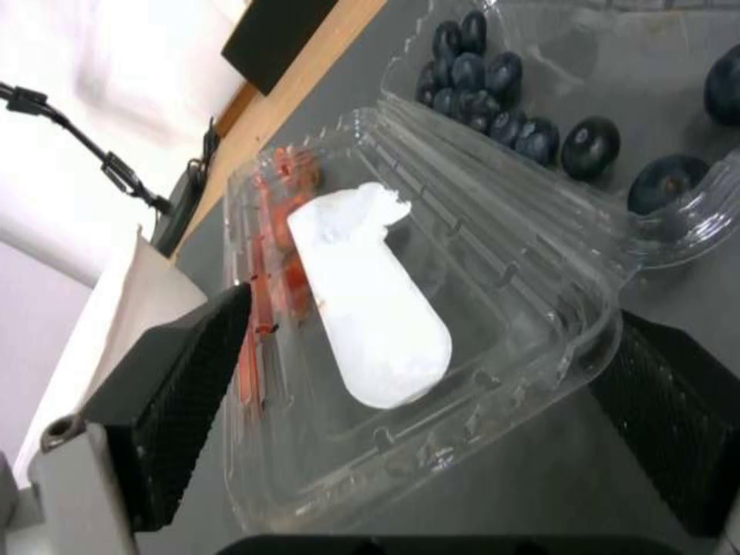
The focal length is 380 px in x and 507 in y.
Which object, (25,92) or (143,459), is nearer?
(143,459)

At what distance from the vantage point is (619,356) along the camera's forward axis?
0.094m

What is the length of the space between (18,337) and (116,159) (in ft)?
1.975

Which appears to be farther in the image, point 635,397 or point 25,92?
point 25,92

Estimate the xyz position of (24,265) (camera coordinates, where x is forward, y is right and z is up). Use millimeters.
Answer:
(985, -922, 26)

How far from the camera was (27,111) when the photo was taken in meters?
0.621

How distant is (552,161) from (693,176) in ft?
0.181

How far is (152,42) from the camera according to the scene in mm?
607

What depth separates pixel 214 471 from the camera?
10.82 inches

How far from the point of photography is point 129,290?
0.312m

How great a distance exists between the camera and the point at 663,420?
0.266 feet

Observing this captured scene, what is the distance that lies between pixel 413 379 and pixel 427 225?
0.221 feet

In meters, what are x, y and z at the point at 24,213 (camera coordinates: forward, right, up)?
(0.951, -0.889, 0.126)

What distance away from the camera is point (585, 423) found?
11.9cm

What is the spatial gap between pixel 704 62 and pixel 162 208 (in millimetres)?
762

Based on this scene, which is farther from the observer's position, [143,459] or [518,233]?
[518,233]

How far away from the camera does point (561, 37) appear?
0.191m
